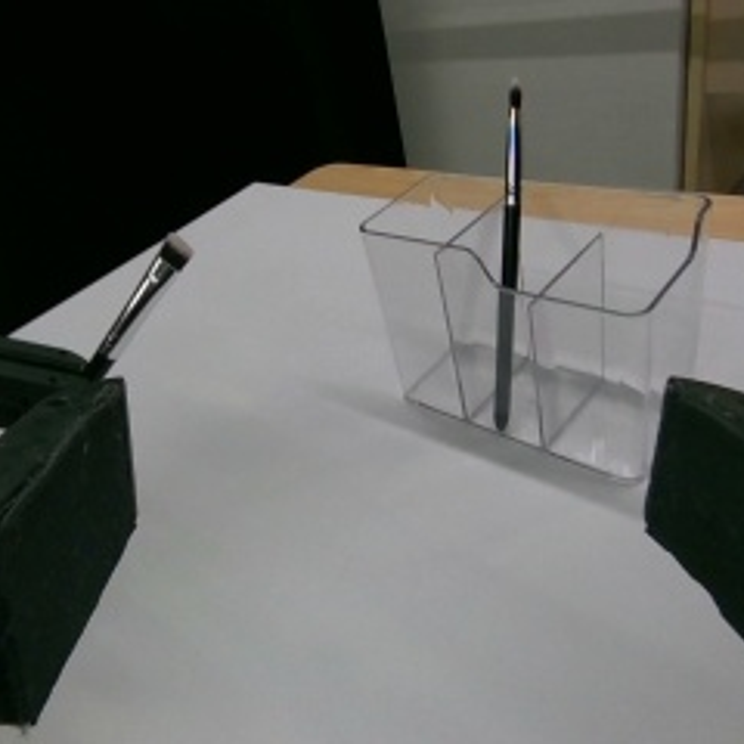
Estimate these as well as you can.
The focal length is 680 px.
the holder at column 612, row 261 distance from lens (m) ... 0.286
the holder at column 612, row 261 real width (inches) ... 5.1
